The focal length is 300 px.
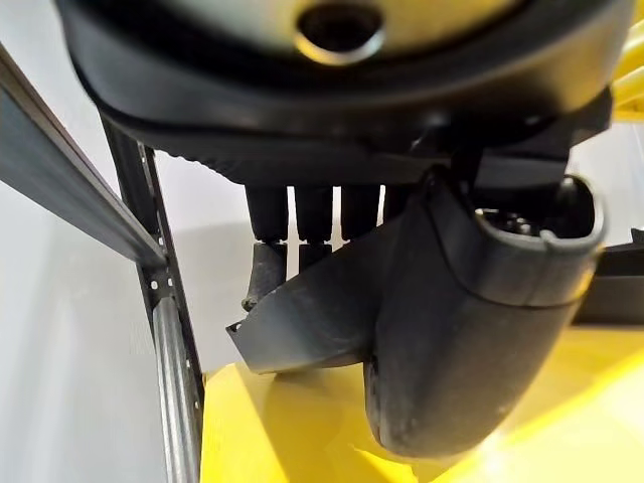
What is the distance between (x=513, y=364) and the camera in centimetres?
6.4

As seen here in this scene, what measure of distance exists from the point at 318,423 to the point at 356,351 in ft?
0.18

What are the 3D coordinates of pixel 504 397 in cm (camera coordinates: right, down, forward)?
(3.9, 3.4, 7.1)

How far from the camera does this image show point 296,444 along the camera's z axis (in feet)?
0.38

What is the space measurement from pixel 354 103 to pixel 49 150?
0.571 ft

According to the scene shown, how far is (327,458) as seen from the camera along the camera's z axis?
103 mm

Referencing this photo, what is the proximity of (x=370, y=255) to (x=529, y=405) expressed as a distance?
0.336 ft

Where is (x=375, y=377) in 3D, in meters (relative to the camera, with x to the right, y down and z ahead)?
(0.011, 0.034, 0.082)

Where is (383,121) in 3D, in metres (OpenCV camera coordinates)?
(0.009, -0.024, 0.055)

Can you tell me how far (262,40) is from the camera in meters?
0.05

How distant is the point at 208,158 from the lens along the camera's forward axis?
0.217 feet

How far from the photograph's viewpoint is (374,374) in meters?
0.08

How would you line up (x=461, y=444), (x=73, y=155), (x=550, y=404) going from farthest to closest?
(x=73, y=155)
(x=550, y=404)
(x=461, y=444)

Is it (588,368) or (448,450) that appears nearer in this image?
(448,450)

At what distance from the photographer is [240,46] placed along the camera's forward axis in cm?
4.8

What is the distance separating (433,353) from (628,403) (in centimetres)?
11.2

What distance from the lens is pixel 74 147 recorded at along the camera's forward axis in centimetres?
16.4

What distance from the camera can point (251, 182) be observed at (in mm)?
80

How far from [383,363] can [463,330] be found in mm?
26

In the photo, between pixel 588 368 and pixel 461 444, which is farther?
pixel 588 368

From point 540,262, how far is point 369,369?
5.2 cm

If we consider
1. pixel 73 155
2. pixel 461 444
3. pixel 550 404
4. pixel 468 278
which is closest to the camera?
pixel 468 278

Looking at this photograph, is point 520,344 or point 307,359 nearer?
point 520,344
